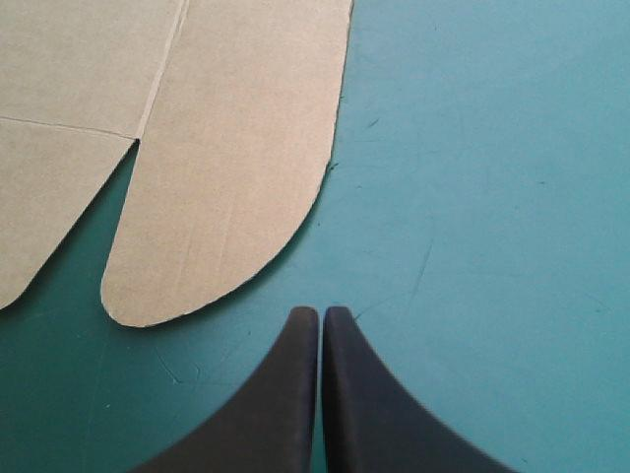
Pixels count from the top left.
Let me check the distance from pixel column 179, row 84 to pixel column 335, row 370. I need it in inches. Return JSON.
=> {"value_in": 7.7}
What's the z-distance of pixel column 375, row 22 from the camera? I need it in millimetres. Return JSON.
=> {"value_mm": 255}
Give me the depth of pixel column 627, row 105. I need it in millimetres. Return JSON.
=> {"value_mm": 224}
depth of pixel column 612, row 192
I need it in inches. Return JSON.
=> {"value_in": 8.1}
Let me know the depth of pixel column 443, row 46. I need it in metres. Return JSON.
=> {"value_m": 0.248}
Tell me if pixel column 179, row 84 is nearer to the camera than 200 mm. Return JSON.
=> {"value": false}
